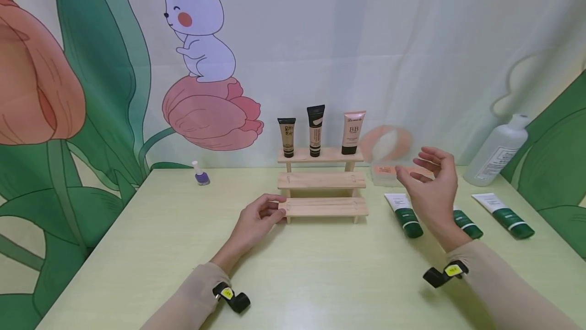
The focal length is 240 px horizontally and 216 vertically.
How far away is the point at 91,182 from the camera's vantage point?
1.710 ft

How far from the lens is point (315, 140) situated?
51.9cm

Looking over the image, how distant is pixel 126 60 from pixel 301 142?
0.413 metres

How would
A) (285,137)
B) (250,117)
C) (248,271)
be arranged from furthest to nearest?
(250,117), (285,137), (248,271)

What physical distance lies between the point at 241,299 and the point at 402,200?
420 millimetres

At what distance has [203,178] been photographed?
2.153ft

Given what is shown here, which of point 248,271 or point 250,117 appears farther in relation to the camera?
point 250,117

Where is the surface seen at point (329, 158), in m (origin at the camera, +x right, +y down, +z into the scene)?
(0.086, -0.017, 0.558)

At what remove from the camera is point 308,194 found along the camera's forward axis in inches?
25.97

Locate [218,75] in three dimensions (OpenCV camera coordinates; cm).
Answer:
(-15.8, -21.2, 50.0)

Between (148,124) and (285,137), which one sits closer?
(285,137)

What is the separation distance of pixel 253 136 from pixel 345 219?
1.067 feet

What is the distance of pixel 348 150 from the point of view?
1.832 feet

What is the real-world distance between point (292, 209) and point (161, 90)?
0.415m

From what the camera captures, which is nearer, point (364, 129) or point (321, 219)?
point (321, 219)

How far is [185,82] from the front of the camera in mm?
513

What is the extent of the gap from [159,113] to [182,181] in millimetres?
224

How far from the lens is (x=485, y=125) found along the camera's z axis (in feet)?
1.911

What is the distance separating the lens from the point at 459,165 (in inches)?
25.96

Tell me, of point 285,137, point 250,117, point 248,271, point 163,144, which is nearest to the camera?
point 248,271

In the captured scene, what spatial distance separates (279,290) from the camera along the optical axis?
0.435 m

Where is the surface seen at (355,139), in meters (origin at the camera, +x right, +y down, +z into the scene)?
(0.140, -0.064, 0.531)

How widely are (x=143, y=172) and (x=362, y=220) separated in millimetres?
630
